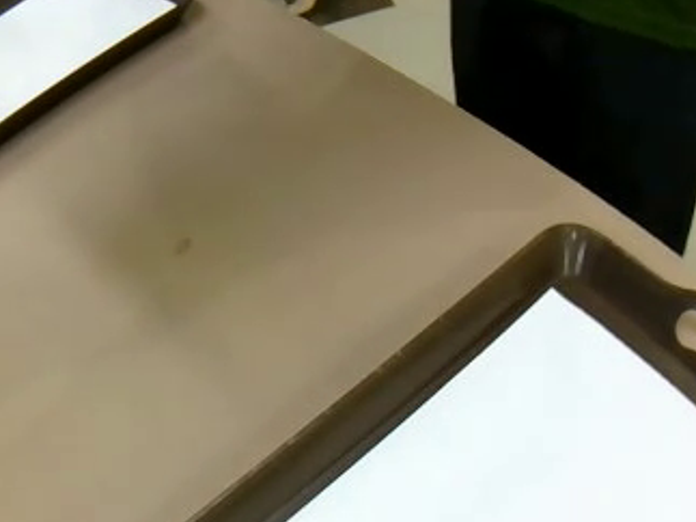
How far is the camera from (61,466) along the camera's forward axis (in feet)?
1.548

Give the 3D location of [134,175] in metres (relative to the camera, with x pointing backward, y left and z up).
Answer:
(-0.630, 0.175, 0.073)

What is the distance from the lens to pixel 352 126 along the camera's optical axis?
62.5cm

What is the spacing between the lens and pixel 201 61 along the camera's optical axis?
715mm

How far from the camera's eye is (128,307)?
545 millimetres

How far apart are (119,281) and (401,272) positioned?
208 millimetres

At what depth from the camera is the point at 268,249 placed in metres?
0.558

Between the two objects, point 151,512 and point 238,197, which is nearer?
point 151,512

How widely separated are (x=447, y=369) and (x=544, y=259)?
3.84 inches

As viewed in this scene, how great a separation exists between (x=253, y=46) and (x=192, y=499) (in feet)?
1.440

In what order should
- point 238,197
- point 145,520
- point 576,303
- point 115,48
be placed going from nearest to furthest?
1. point 145,520
2. point 576,303
3. point 238,197
4. point 115,48

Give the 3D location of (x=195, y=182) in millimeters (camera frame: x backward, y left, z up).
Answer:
(-613, 120, 64)

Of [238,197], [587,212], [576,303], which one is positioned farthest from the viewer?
[238,197]

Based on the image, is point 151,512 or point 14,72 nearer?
point 151,512

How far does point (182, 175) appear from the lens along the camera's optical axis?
24.40 inches

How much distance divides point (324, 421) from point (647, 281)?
22.0cm

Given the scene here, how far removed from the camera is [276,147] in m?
0.621

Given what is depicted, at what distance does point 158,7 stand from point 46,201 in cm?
27.1

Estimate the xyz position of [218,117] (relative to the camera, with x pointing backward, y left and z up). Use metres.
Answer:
(-0.658, 0.108, 0.125)

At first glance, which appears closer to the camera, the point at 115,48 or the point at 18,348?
the point at 18,348

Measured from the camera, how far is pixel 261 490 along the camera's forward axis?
421 millimetres

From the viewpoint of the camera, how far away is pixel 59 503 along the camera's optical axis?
456 mm

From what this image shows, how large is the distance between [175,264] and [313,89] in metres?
0.204
